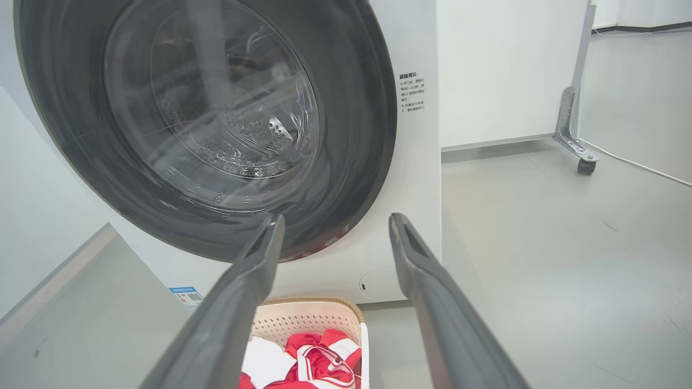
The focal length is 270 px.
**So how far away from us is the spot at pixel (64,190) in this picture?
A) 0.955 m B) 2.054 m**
A)

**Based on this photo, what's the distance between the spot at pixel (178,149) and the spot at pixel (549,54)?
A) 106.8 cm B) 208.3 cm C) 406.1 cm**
A)

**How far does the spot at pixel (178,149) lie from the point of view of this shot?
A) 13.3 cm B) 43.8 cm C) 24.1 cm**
B)

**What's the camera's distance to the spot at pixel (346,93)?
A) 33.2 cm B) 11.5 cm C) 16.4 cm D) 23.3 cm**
A)

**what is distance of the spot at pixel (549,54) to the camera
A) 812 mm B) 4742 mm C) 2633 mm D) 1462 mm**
A)

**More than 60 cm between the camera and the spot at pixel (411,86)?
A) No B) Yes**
A)

